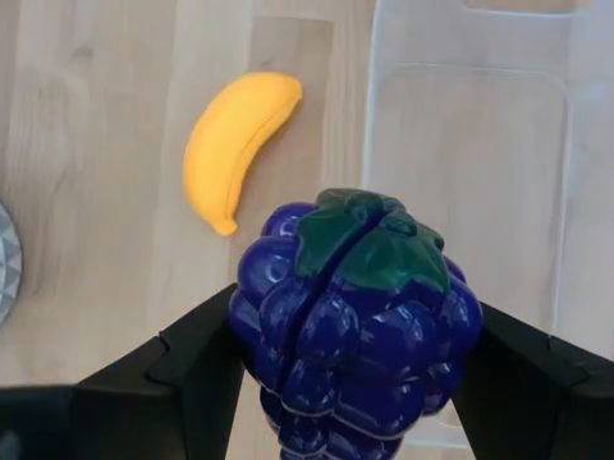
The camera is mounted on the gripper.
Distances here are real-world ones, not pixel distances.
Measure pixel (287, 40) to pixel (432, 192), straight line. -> About 123 millimetres, straight-line.
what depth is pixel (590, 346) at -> The depth is 239 millimetres.
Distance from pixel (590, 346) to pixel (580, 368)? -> About 220 millimetres.
